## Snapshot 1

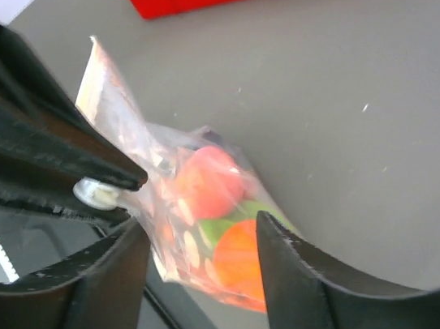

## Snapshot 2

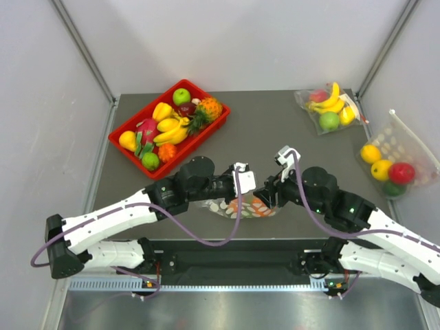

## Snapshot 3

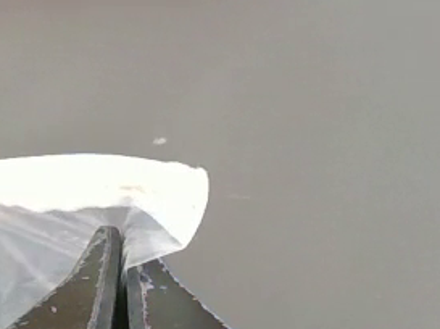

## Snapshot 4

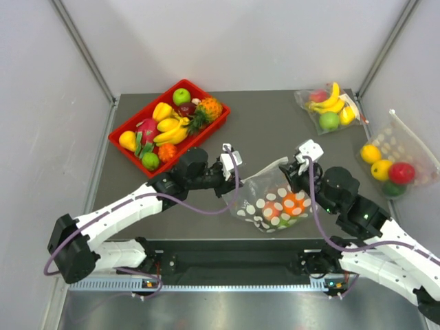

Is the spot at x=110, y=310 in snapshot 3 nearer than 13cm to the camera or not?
yes
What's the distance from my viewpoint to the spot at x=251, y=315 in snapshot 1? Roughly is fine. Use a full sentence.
The estimated depth of the spot at x=251, y=315 in snapshot 1 from the camera is 34cm.
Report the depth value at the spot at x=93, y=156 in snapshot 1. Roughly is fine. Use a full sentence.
The spot at x=93, y=156 in snapshot 1 has a depth from the camera of 10cm.
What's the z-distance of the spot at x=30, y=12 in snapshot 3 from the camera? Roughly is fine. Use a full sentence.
The image puts the spot at x=30, y=12 in snapshot 3 at a depth of 50cm.
